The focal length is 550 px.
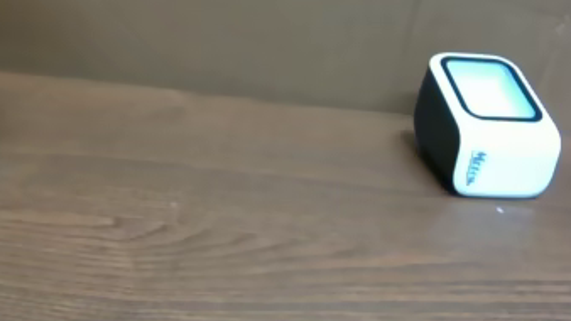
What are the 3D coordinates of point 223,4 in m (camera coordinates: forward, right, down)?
(0.579, -0.066, -0.165)

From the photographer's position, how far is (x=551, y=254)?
0.448 metres

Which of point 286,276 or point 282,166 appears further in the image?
point 282,166

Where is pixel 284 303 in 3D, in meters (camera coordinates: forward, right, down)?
(0.346, -0.002, 0.089)

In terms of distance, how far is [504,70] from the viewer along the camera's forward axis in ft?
1.785

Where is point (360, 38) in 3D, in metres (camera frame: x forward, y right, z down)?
(0.604, 0.076, -0.129)

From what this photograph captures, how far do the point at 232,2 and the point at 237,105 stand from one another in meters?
0.108

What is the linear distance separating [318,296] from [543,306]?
0.150 m

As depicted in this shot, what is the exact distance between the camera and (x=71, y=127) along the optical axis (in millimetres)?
495

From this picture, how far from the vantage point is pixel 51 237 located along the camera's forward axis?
1.169 feet

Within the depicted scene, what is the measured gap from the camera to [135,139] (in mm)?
496

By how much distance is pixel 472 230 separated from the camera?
0.457 metres

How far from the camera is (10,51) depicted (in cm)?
58.9

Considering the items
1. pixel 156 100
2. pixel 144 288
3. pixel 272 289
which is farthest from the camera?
pixel 156 100

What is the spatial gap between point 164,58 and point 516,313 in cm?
41.7

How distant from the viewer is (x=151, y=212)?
0.403 meters

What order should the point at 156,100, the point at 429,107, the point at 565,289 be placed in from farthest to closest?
the point at 156,100
the point at 429,107
the point at 565,289

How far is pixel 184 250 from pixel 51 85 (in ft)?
1.016

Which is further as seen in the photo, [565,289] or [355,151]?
[355,151]

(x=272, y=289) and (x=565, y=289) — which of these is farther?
(x=565, y=289)

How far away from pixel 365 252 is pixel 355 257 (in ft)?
0.034

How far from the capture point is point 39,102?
53.0 centimetres

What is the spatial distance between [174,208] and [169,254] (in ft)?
0.181
